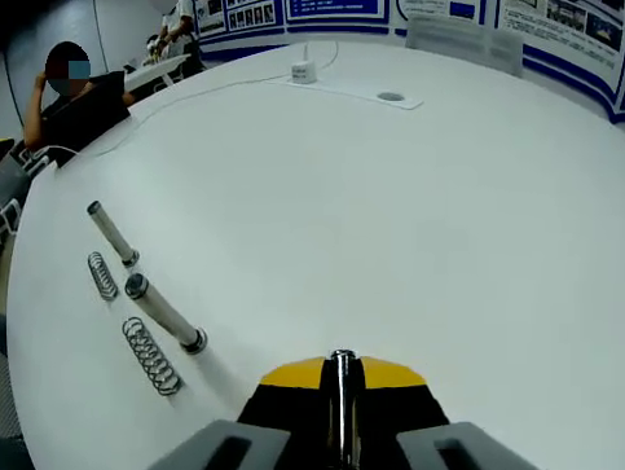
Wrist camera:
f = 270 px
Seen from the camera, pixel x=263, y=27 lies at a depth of 240.7 cm.
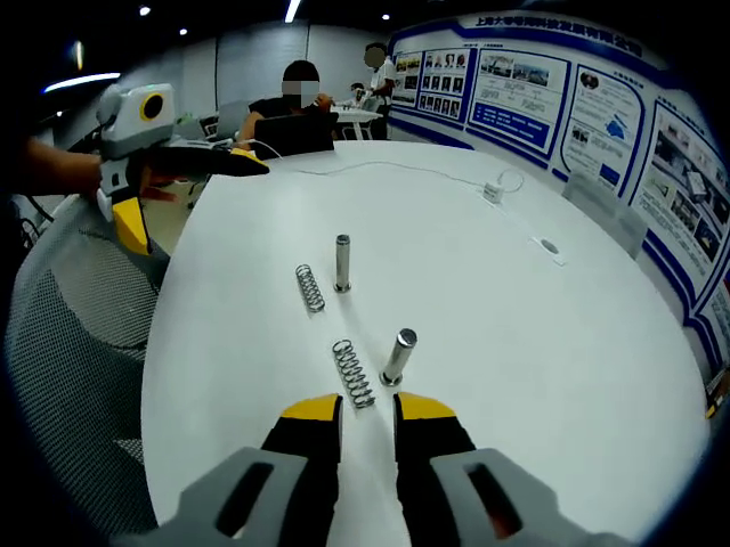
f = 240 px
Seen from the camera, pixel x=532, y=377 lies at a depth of 16.9 cm.
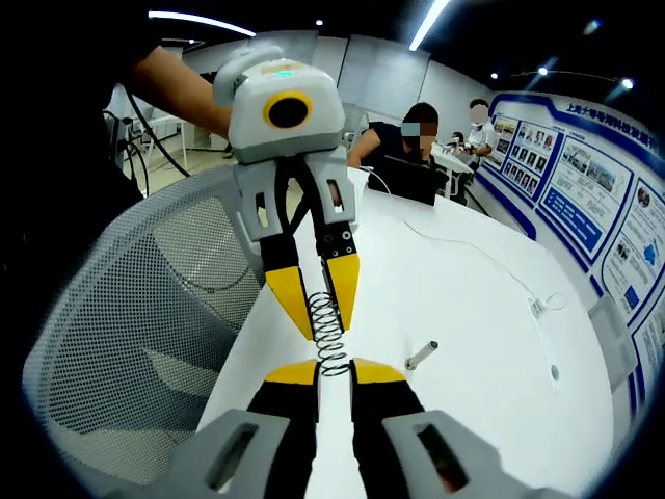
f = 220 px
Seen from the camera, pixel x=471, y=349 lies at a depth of 26.7 cm.
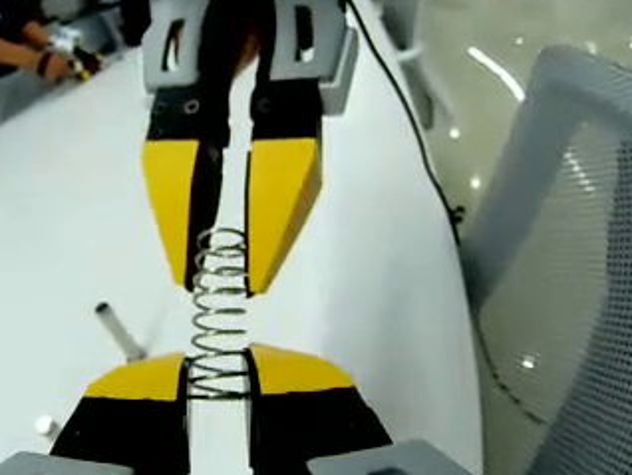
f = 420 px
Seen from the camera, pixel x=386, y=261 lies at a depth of 32.1 cm.
